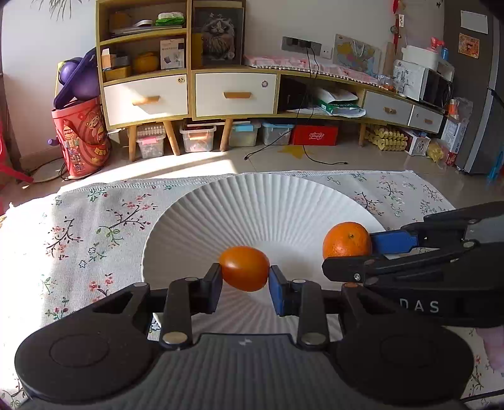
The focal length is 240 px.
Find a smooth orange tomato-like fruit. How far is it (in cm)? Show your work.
Location: (245, 268)
Edges: (240, 290), (247, 246)
Size in the image = √((247 − 240)² + (290 − 246)²) = 45 px
Actual size ≈ 2.9 cm
Depth = focal length × actual size ÷ size in the image = 240 × 2.9 ÷ 45 = 15.5 cm
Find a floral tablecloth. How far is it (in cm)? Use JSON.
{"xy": [88, 227], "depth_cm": 21.9}
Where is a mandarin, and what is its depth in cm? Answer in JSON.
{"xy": [346, 240], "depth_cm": 15.7}
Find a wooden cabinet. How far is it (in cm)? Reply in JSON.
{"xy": [189, 91], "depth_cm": 84.7}
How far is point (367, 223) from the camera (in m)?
0.202
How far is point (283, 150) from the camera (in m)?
1.154
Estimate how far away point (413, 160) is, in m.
1.295
